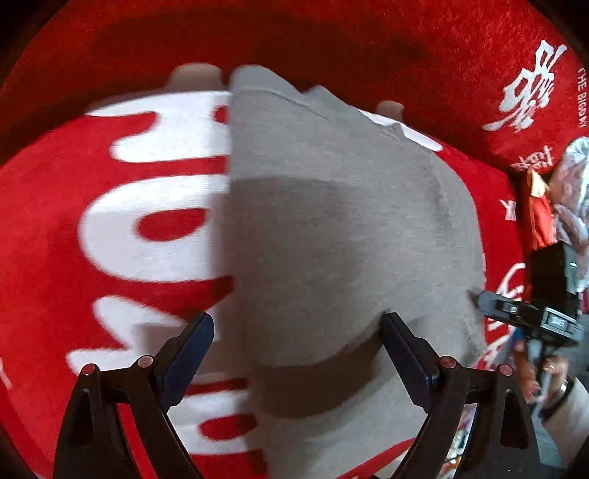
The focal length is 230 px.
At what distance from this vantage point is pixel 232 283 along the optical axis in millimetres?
131

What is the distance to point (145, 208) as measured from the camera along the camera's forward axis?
114 millimetres

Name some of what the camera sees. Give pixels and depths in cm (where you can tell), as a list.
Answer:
- folded grey garment (331, 236): 12.2 cm
- red back cushion (295, 41)
- red packet (539, 217)

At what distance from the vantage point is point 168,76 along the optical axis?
11.7 cm

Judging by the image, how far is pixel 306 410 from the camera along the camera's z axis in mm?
108

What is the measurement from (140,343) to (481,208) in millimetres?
469

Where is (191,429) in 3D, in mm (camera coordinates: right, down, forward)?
(-73, 123, 109)

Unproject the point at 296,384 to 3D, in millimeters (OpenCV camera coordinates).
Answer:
(0, 73, 109)

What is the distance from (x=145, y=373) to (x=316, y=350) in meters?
0.08

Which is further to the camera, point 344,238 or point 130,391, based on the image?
point 344,238

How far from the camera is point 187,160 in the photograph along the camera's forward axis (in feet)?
0.41

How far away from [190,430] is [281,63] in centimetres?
27.3

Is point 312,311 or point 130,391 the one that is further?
point 312,311

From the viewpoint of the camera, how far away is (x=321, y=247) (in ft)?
0.39

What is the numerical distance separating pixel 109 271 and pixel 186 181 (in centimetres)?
7.4

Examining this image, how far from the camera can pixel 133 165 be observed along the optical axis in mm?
111

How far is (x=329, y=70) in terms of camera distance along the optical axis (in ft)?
0.46
